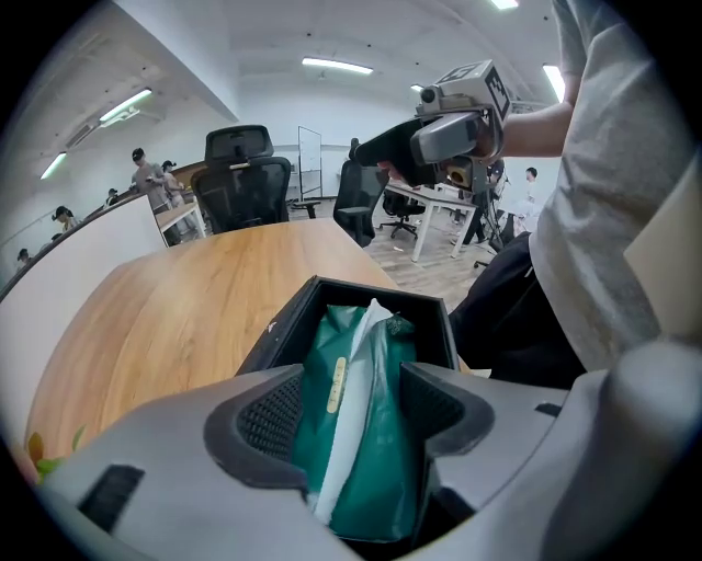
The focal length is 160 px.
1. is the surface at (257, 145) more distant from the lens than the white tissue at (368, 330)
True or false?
True.
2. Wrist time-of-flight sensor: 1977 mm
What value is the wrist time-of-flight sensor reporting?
1977 mm
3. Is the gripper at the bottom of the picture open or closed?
The gripper is open, with its two jaws apart.
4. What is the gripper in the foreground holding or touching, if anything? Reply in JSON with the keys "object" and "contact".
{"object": "green package with a white strip sticking out of it", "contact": "between the jaws, but it is unclear whether it is gripped"}
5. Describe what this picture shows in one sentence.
A fisheye view of an office-like room shows a gripper over a black box with a green package in it, next to a wooden table, with a person in a grey shirt on the right and other people and chairs in the background.
